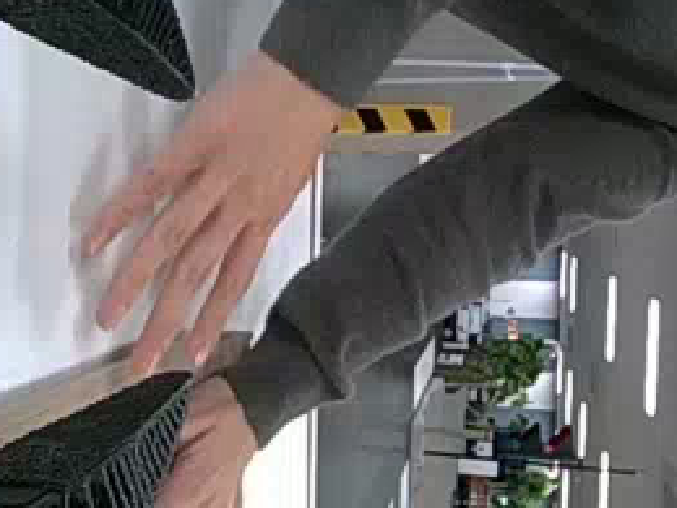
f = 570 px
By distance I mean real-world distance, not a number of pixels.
distance from the spot at pixel column 636, row 329 to the spot at pixel column 548, row 308 is roughly 5.18 m
The spot at pixel column 524, row 311 is at a depth of 11.85 m.
From the viewpoint of this photo, the spot at pixel column 636, row 329 is 6.68 m away.
